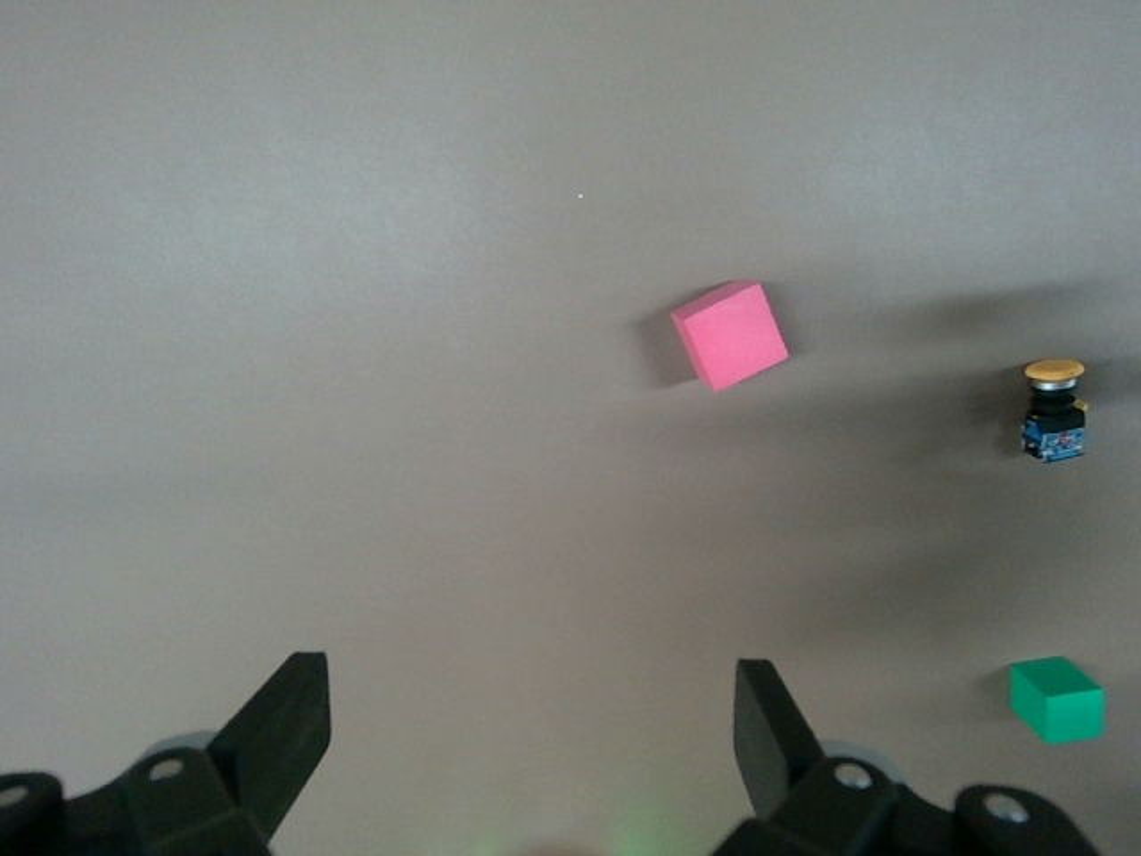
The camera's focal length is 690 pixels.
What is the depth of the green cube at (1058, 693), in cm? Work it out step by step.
Real size ≈ 7.4 cm
Opposite edges: (1058, 657), (1058, 742)
Size in pixels = 742 - 657 = 85 px
Distance from the camera = focal length * real size / size in pixels = 690 * 7.4 / 85 = 60.1 cm
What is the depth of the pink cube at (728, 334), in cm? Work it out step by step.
Real size ≈ 6.3 cm
Opposite edges: (689, 351), (771, 316)
Size in pixels = sqrt((771 - 689)^2 + (351 - 316)^2) = 89 px
Distance from the camera = focal length * real size / size in pixels = 690 * 6.3 / 89 = 48.8 cm
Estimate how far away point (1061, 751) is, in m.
0.66
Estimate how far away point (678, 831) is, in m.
0.68
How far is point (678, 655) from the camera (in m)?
0.63
